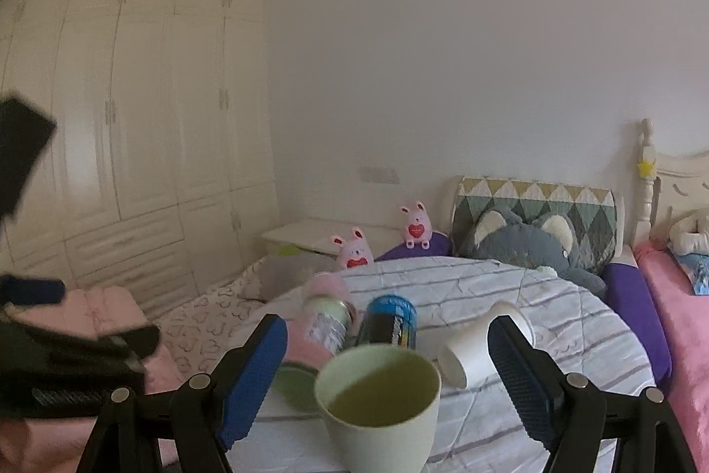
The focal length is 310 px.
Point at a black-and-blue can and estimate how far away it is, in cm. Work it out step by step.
Position in the image: (390, 316)
Endpoints: (363, 318), (416, 322)
Size in pixels = sqrt((416 - 363)^2 + (322 - 318)^2) = 53 px
Real size: about 6.0 cm
Depth = focal length * real size / size in pixels = 310 * 6.0 / 53 = 35.1 cm
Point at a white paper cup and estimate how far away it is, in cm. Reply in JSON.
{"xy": [464, 362], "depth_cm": 25.5}
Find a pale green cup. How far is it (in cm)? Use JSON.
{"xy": [376, 395], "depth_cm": 21.3}
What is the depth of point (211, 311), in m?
1.236
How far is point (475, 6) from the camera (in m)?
1.081
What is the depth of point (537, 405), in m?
0.070
